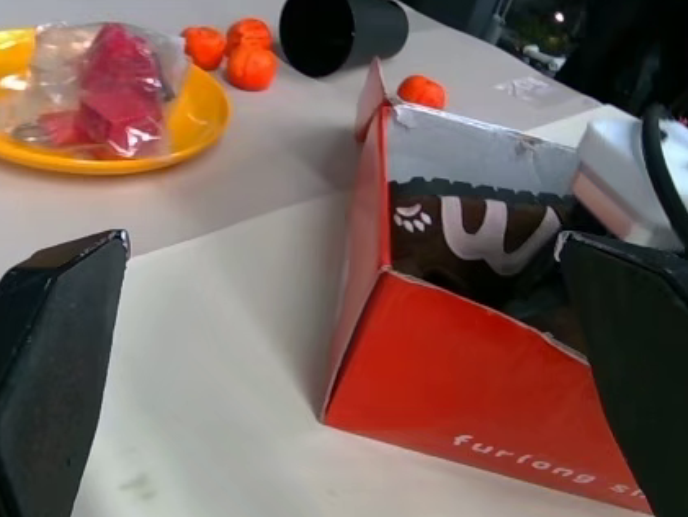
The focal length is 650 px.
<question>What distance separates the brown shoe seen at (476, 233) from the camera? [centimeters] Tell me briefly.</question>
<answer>Approximately 28.2 cm.</answer>
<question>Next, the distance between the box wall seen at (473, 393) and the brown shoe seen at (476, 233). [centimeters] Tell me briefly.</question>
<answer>About 7.6 cm, straight-line.</answer>
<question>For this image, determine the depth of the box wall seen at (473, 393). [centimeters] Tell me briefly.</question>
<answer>Looks like 23.5 cm.</answer>
